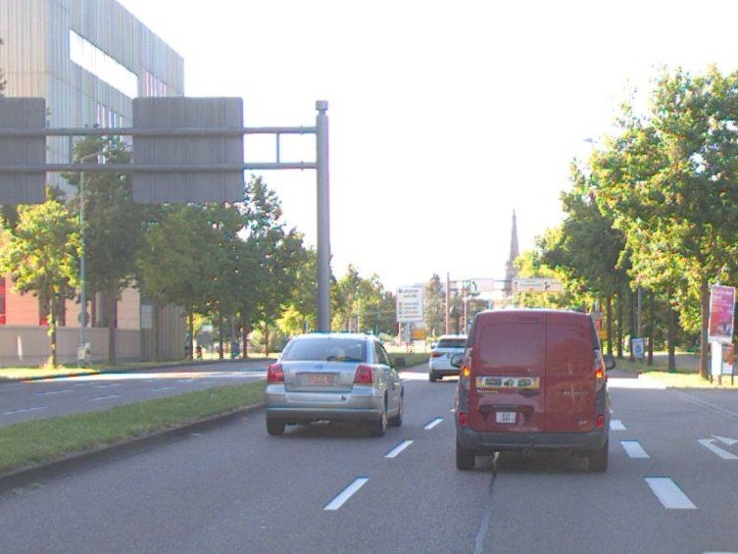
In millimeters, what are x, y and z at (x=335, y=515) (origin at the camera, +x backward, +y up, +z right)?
(-13473, -1922, -278)

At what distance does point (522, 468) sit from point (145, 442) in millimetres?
4978

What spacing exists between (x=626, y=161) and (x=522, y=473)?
3251 cm

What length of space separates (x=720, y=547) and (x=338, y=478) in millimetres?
6327

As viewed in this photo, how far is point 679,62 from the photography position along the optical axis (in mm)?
49601

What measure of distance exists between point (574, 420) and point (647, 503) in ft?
8.44

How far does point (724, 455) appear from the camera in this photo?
805 inches

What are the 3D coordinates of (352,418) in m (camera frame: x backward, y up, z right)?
(-22.29, -1.88, -0.23)

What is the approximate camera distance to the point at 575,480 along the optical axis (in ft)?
54.5

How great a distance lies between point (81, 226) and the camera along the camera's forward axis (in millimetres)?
71657

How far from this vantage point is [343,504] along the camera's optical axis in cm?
1446

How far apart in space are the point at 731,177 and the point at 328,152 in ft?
39.6

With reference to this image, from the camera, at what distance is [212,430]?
970 inches

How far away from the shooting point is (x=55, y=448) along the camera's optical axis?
17.4 metres

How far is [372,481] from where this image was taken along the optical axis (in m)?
16.4

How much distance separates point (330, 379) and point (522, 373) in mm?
5841

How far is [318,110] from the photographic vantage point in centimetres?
4740

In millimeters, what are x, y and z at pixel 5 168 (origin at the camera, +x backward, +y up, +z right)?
(-48306, 3016, -10568)
